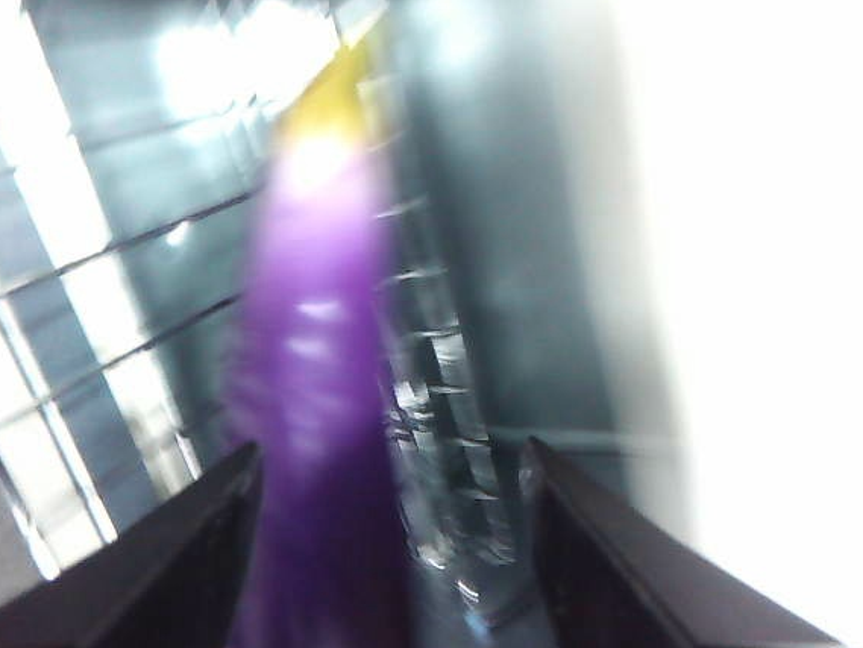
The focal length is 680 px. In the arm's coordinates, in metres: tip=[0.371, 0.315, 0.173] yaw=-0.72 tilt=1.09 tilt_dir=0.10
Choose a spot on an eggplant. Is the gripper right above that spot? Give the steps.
Eggplant: at (319, 439)
Spot straight below the gripper: (272, 470)
Gap right in the picture ~ 0.006 m
Gap up in the picture ~ 0.007 m
Picture right, in the arm's axes = (cos(yaw), sin(yaw)) = (cos(-0.72), sin(-0.72)) = (0.752, -0.659)
Picture up, in the arm's axes = (-sin(yaw), cos(yaw)) = (0.659, 0.752)
Move = gap right * picture right + gap up * picture up = 0.006 * (0.752, -0.659) + 0.007 * (0.659, 0.752) = (0.009, 0.001) m
Goal = tip + move = (0.371, 0.315) + (0.009, 0.001) = (0.380, 0.316) m
Distance to move = sqrt(0.009**2 + 0.001**2) = 0.009 m
Lined up (within 0.02 m)? 0.009 < 0.02, so yes
